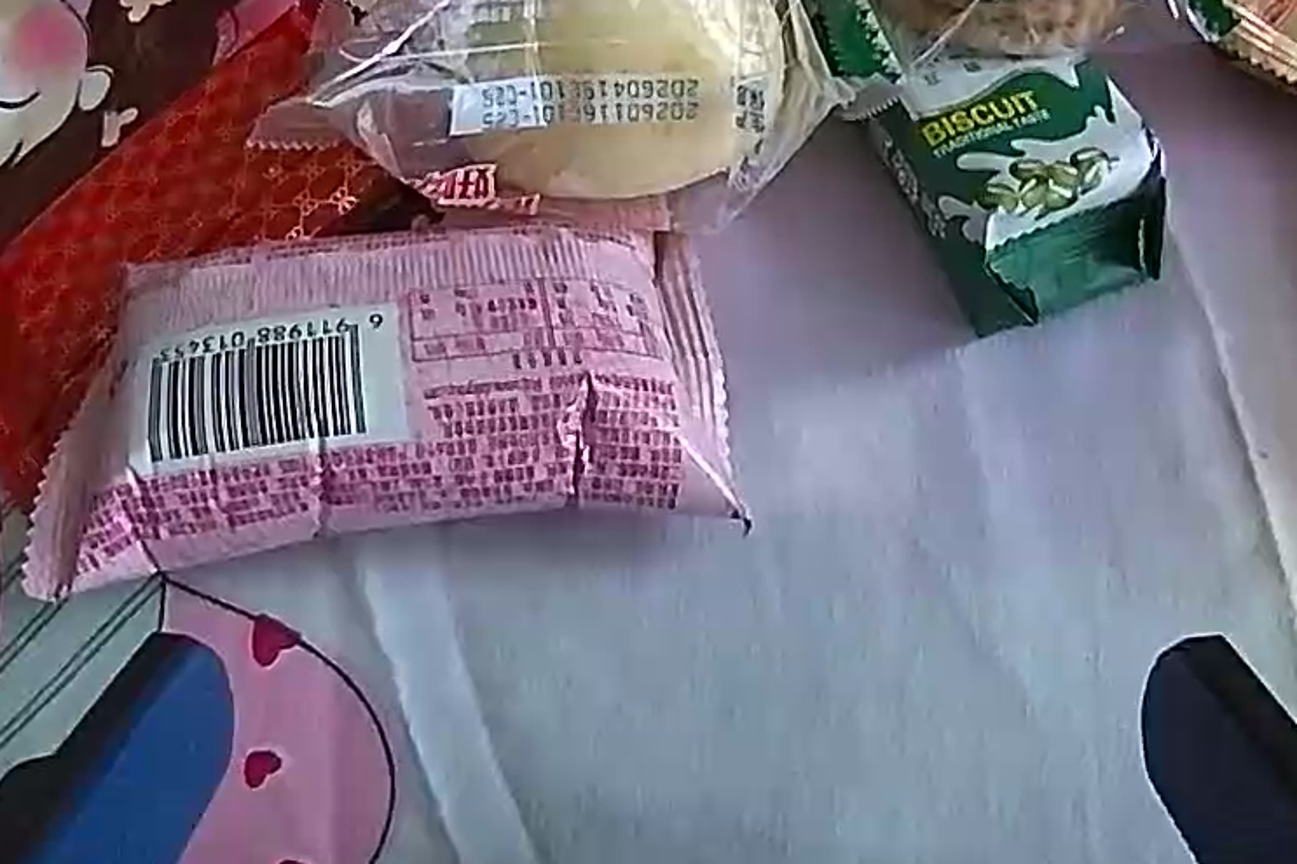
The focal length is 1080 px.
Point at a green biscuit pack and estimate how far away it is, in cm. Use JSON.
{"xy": [1032, 173], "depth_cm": 16.7}
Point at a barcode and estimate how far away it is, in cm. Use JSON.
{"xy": [274, 386], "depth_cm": 13.9}
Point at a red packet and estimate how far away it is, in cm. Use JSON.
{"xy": [23, 330], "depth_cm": 18.0}
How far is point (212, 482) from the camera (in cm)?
13.5
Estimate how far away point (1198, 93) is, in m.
0.208
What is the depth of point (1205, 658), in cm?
9.8
